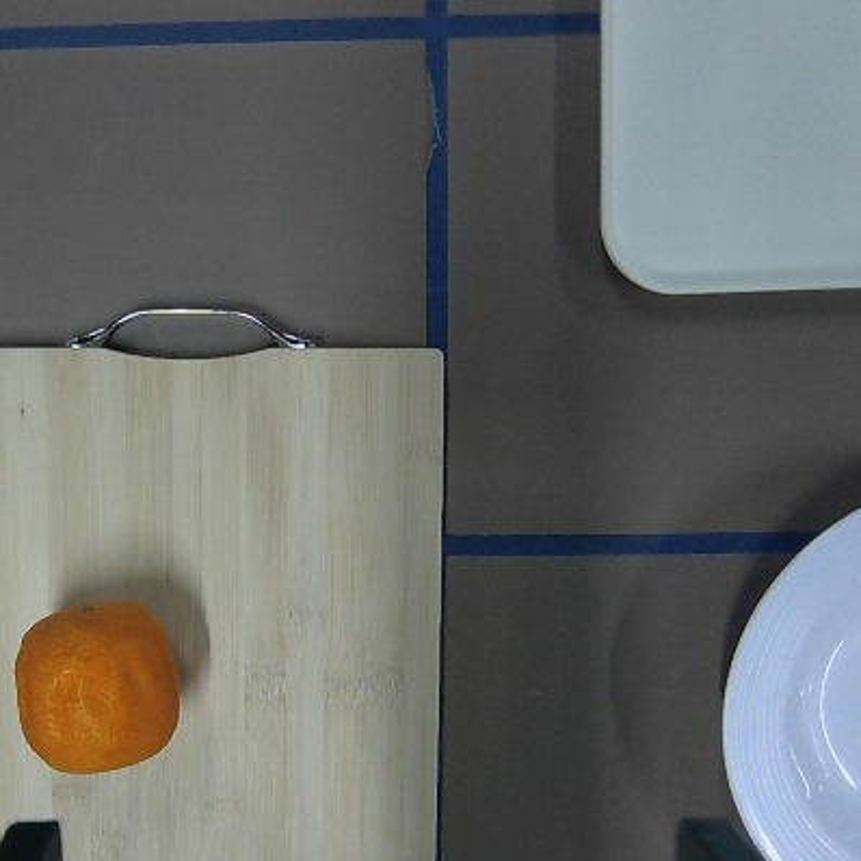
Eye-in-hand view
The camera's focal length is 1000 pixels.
### Does the orange seen at (96, 667) fall inside the right half of the frame?
no

### After exchanging the two side halves of this picture, would the right half contain the round white plate seen at (846, 699)?
no

### If arms enter from the left and right edges of the photo and the nearer arm always does the grasp, should the left arm take the round white plate seen at (846, 699)?
no

